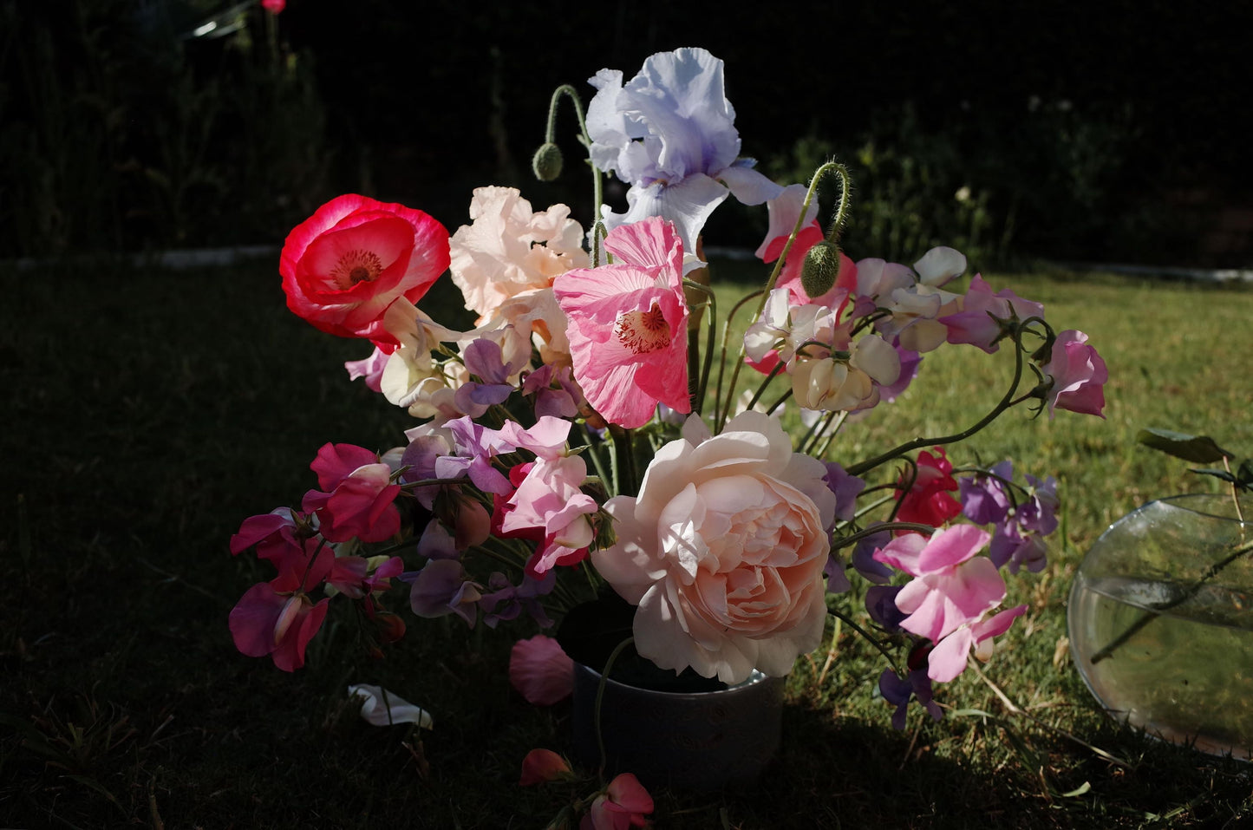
1. Work out how far the gray ceramic pot is from the camera's viewpoint.
71.5 centimetres.
2. 20 centimetres wide hole, the cream colored rose pass or not
Yes.
3. the curved flower stem located at (779, 270), width
0.4 centimetres.
4. Depth to the cream colored rose, please.
56.5 centimetres.
5. Estimate the distance that separates the cream colored rose located at (724, 551) and the pot rim located at (677, 696).
15.9 centimetres.
6. The pot rim — real length?
10.6 centimetres.
